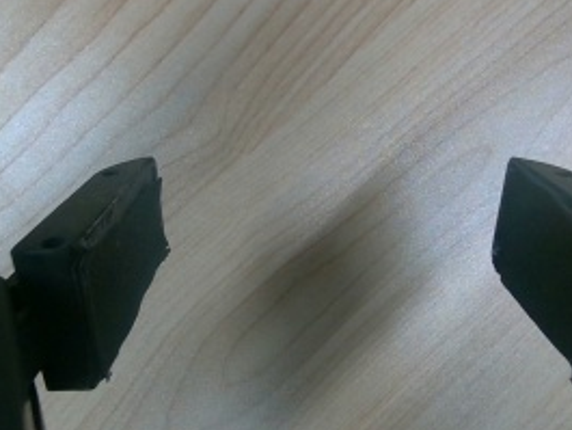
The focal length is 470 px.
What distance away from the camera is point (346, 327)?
13.8cm

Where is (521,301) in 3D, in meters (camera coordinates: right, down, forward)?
(0.048, 0.018, 0.095)

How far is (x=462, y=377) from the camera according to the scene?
5.42 inches

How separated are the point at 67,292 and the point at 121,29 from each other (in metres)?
0.098

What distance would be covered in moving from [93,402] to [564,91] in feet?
0.552

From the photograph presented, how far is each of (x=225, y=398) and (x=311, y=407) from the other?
0.083ft

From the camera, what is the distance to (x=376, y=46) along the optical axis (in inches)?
5.50

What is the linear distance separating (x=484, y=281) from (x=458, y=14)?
82 mm

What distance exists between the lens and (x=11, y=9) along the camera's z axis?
0.462 ft

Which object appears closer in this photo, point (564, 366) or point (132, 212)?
point (132, 212)

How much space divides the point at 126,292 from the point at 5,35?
103 millimetres

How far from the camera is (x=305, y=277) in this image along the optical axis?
0.455 ft

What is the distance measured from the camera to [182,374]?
13.9 cm

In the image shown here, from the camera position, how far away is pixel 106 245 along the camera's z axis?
0.258 feet

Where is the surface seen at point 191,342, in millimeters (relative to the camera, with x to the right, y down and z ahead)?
(-28, 37, 139)

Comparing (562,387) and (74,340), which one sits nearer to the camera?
(74,340)

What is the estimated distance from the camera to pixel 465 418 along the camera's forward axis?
0.138 metres

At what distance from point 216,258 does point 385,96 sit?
7.0 centimetres

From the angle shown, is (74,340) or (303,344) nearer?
(74,340)

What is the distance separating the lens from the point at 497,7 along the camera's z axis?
0.140 metres

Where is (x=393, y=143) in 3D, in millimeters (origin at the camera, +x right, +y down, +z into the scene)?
(32, -21, 139)
